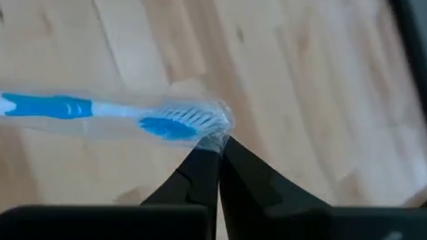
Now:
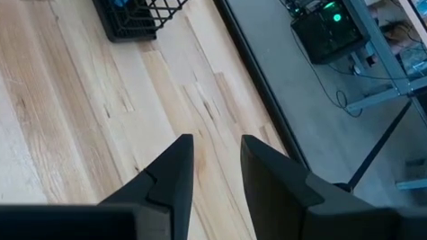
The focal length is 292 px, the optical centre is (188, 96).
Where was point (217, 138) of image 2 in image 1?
[325, 19]
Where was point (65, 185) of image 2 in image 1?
[172, 36]
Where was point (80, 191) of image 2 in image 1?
[186, 44]
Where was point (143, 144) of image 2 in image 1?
[247, 10]
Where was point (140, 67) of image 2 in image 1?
out of view
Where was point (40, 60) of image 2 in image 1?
out of view
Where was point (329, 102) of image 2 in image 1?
out of view
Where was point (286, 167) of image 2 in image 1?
on the gripper
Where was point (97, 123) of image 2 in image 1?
out of view
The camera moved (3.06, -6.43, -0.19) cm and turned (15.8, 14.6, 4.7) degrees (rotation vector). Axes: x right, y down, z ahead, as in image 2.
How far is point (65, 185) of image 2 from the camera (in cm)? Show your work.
Same point in image 1: (172, 36)
Lens distortion: small
With the camera's turn undone = (172, 36) rotated by (-15.8, -14.6, -4.7) degrees = (93, 122)
Parallax in y = 122 - 185 = -63 px
Pixels from centre = 122 - 96 = 26 px
Depth = (focal length * move down - pixels from centre * move ahead) / parallax = (292 * (-6.43) - 26 * (-0.19)) / (-63) = (-1877.56 - (-4.94)) / (-63) = -1872.62 / (-63) = 29.7 cm
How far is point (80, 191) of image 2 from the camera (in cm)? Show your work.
Same point in image 1: (186, 44)
Lens distortion: small
With the camera's turn undone = (186, 44) rotated by (-15.8, -14.6, -4.7) degrees = (109, 129)
Parallax in y = 129 - 191 = -62 px
Pixels from centre = 129 - 96 = 33 px
Depth = (focal length * move down - pixels from centre * move ahead) / parallax = (292 * (-6.43) - 33 * (-0.19)) / (-62) = (-1877.56 - (-6.27)) / (-62) = -1871.29 / (-62) = 30.2 cm
